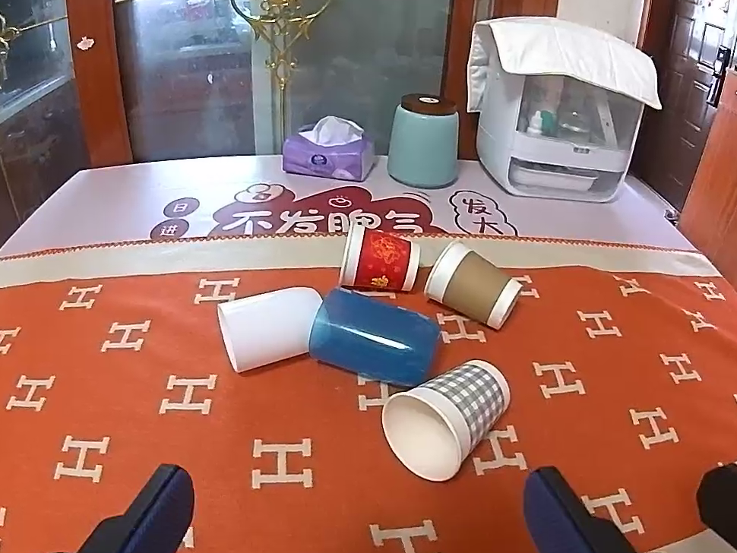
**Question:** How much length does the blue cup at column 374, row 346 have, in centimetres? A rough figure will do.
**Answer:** about 11 centimetres

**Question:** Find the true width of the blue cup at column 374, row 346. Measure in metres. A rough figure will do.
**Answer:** about 0.07 metres

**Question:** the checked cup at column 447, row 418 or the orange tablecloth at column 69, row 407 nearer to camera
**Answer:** the checked cup

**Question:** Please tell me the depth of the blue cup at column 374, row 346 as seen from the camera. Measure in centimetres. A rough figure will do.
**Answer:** about 39 centimetres

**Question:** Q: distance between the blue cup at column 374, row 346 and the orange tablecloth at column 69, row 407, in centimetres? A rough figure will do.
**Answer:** about 29 centimetres

